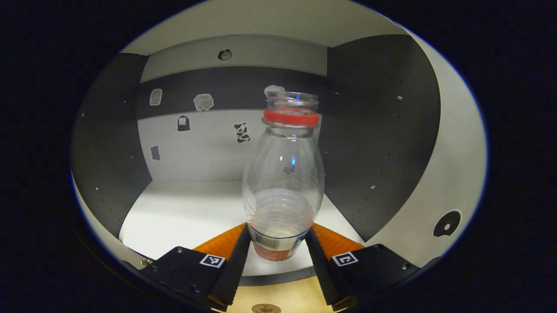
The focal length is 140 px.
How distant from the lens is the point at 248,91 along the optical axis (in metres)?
0.264

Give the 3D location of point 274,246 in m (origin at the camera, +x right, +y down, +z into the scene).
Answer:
(-0.002, 0.080, 0.092)

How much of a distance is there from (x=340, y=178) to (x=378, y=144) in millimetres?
126

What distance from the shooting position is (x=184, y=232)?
7.03 inches

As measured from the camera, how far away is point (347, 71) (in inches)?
8.07

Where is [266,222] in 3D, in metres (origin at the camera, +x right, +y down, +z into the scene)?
(-0.007, 0.047, 0.082)

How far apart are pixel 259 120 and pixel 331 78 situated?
21.2 centimetres

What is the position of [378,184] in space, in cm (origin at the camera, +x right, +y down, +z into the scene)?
(15.4, 4.3, 16.8)

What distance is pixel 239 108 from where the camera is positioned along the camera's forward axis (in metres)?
0.277

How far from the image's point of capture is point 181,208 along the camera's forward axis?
23.3 cm

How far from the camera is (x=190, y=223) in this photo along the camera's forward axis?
0.205 m

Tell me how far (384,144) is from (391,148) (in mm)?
14

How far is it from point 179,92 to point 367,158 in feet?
1.325

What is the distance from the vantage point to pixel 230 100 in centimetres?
26.5

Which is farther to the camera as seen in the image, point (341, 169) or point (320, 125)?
point (320, 125)

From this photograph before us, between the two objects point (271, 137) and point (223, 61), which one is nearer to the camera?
point (271, 137)

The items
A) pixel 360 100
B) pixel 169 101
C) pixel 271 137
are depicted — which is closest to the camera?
pixel 271 137

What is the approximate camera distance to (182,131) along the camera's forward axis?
265mm

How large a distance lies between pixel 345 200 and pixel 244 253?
23.0 cm

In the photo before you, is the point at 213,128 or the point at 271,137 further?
the point at 213,128

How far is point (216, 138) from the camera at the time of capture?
29.5cm

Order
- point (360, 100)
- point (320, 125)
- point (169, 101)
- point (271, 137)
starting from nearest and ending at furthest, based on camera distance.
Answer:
point (271, 137) → point (360, 100) → point (169, 101) → point (320, 125)

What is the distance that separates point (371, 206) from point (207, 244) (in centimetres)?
23.0
